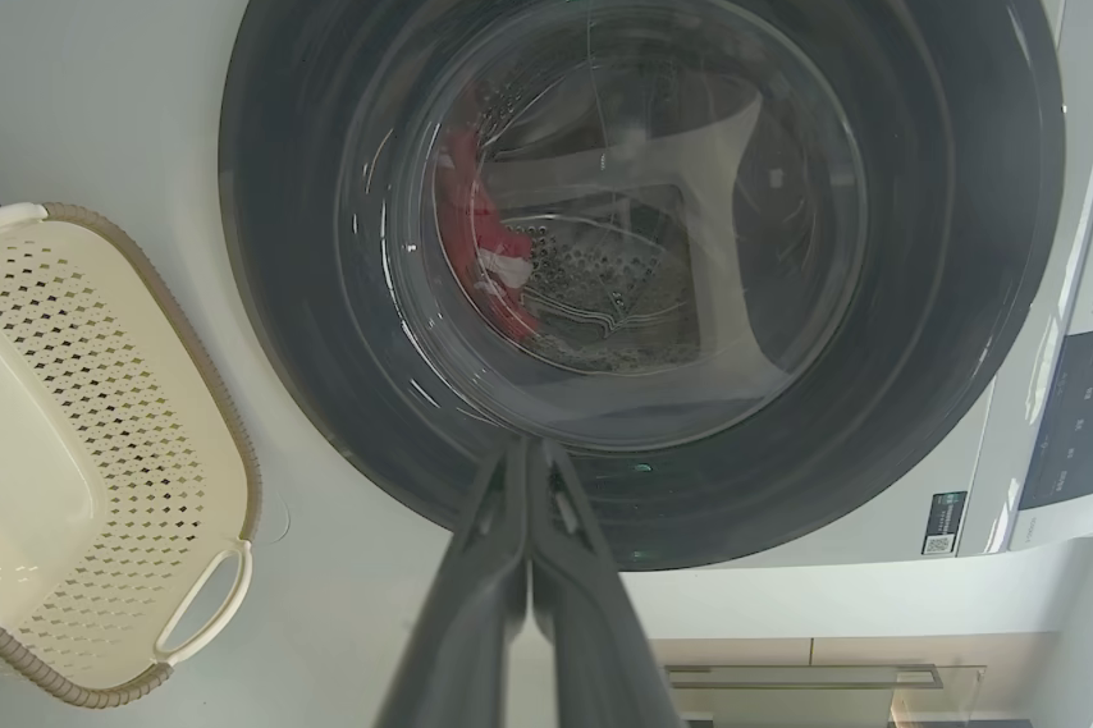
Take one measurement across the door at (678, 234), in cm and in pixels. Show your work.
True size ≈ 41.9 cm
Endpoints: (225, 234), (1051, 234)
Size in pixels = 1051 - 225 = 826 px
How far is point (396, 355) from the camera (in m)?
0.406
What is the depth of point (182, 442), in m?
0.450
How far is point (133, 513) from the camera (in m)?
0.442
